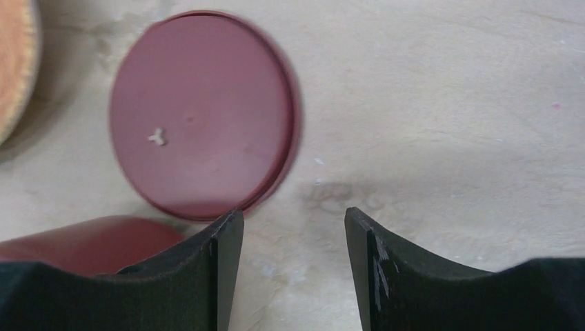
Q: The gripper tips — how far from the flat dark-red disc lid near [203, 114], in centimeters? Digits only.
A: 10.8
